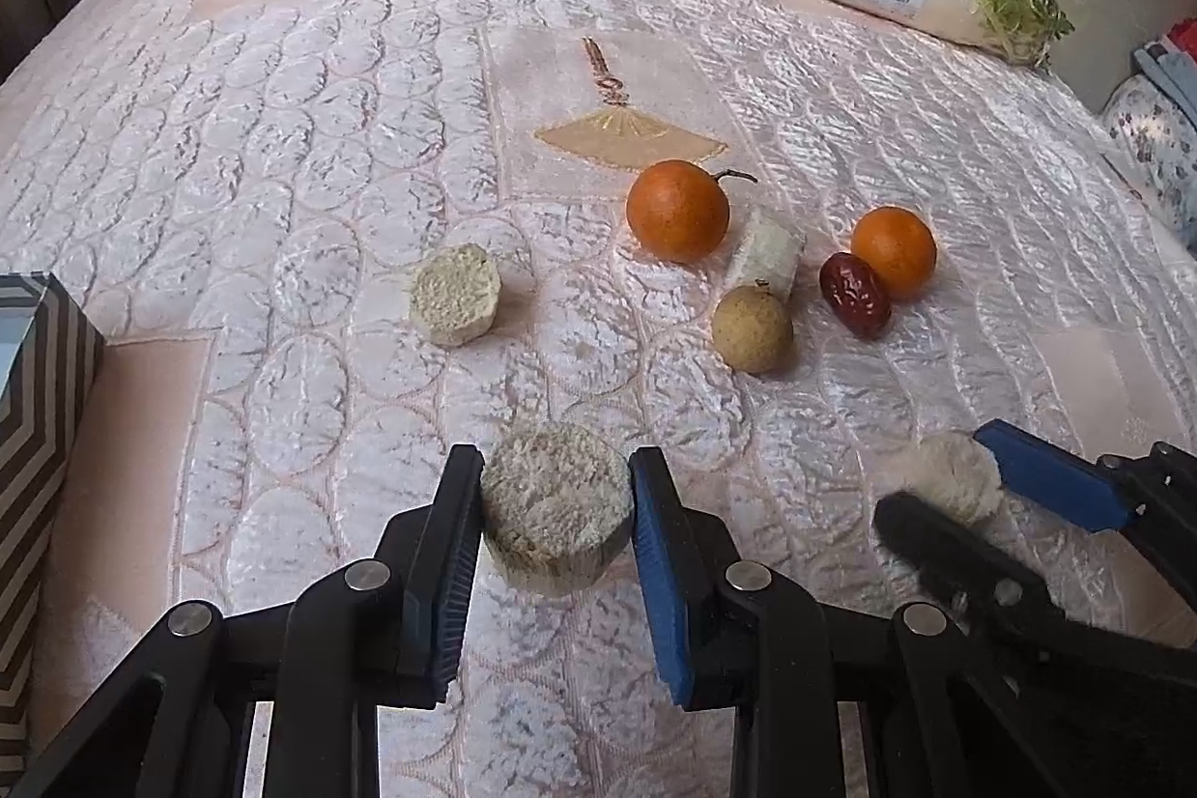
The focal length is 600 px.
If a spotlight sweeping sideways lit the red date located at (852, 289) first and then the rough beige round chunk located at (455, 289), which way was it moving, left or right? Return JSON.
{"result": "left"}
To tow the orange located at (890, 241) over to the rough beige round chunk, which way should the robot drag it, right or left? Return JSON.
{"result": "left"}
Say the orange located at (890, 241) is blown leftward. Does it drift toward the middle or the edge of the image? Return JSON.
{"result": "the middle"}
